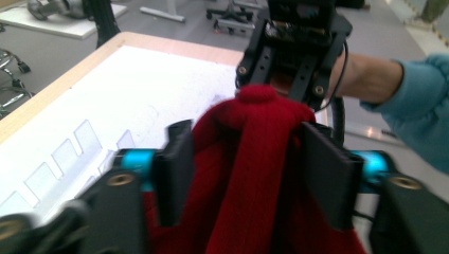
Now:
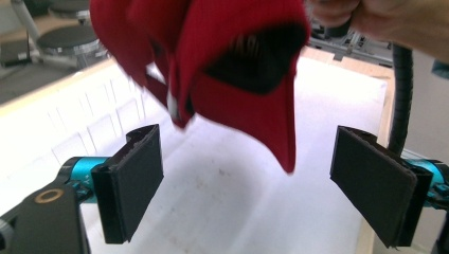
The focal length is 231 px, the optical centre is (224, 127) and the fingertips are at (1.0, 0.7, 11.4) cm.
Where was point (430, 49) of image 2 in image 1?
[359, 96]
